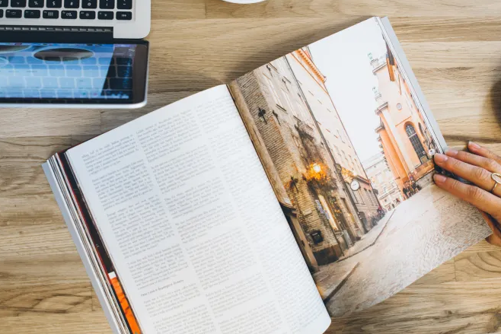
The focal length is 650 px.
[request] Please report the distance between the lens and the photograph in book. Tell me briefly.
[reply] Close to 0.702 meters.
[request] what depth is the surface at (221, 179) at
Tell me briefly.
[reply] About 0.674 meters.
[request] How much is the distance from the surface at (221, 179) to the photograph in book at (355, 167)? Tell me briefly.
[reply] Close to 0.146 meters.
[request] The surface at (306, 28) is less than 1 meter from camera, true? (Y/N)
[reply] Y.
